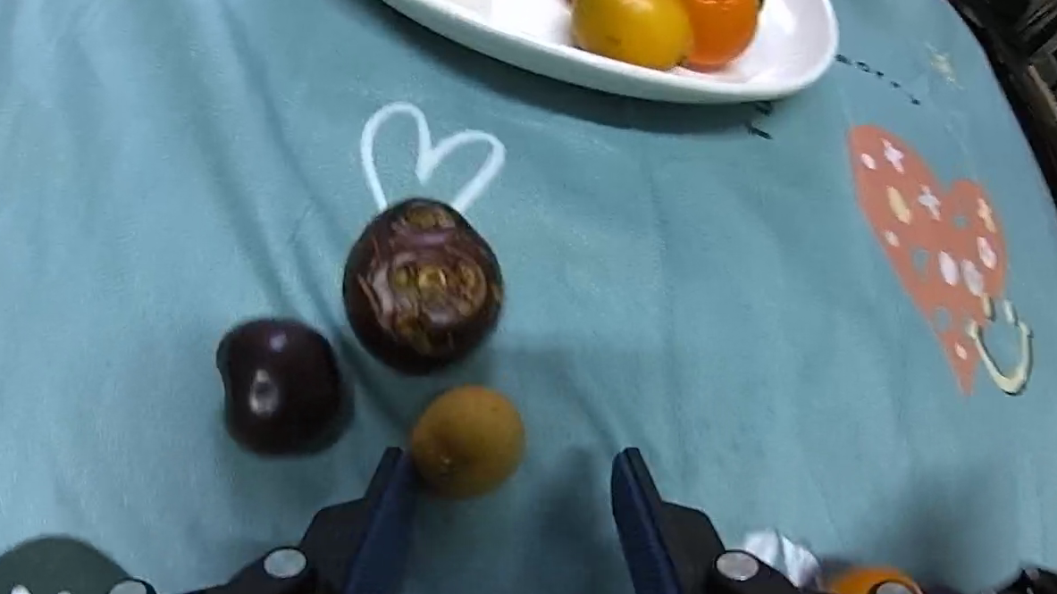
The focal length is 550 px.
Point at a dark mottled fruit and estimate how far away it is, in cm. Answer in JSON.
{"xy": [420, 275], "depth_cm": 12.7}
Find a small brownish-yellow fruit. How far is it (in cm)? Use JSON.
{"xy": [469, 437], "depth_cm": 11.4}
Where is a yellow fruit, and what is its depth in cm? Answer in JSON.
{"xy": [628, 17], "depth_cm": 15.1}
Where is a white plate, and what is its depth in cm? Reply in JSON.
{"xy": [514, 13], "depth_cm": 18.2}
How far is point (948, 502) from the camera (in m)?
0.170
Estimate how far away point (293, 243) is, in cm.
13.8
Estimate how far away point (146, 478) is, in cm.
11.1
